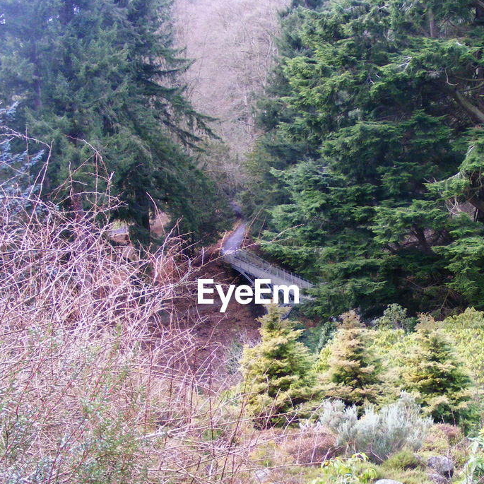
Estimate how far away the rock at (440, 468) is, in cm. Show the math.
Edge pixels: (427, 458), (454, 473)
Real size ≈ 31.1 cm
Size in pixels = √((454 - 427)² + (473 - 458)²) = 31 px
Focal length ≈ 690 px
Distance from the camera = focal length × real size / size in pixels = 690 × 31.1 / 31 = 692.2 cm
